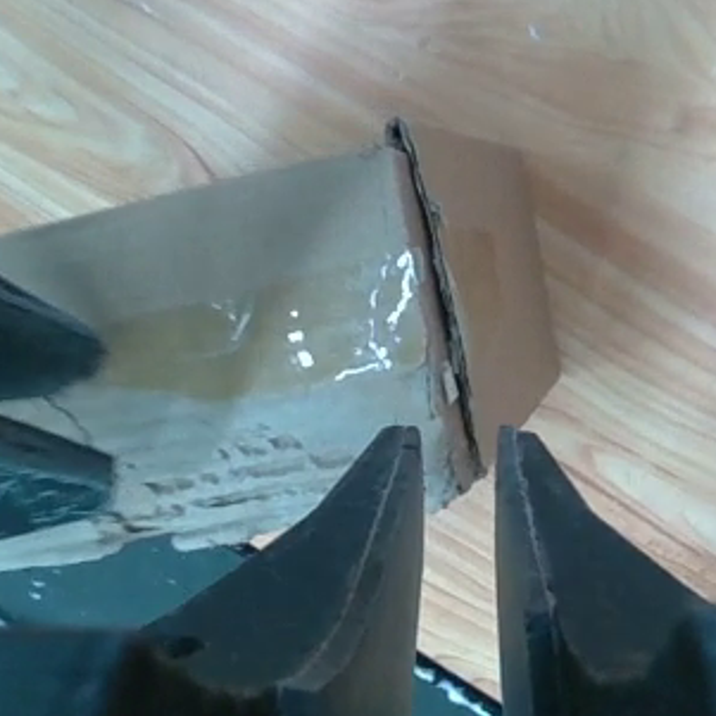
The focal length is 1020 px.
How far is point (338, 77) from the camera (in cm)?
26.7
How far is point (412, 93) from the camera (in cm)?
26.4
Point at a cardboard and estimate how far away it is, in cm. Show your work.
Position in the image: (310, 296)
Edge pixels: (194, 189), (252, 536)
Size in pixels = √((252 - 194)² + (536 - 189)²) = 352 px
Physical size ≈ 5.9 cm
Distance = focal length · physical size / size in pixels = 1020 · 5.9 / 352 = 17.1 cm
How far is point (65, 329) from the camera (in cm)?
16.3
